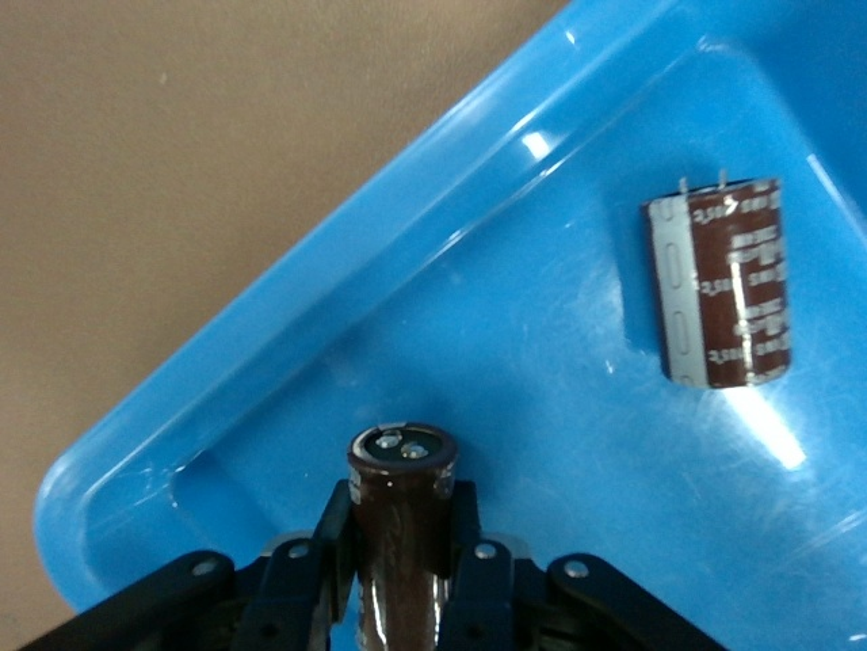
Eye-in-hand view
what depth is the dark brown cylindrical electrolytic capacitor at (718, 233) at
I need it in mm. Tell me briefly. The depth of the dark brown cylindrical electrolytic capacitor at (718, 233) is 113mm.
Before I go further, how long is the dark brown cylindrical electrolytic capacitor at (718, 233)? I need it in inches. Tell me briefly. At full length, the dark brown cylindrical electrolytic capacitor at (718, 233) measures close to 1.8in.
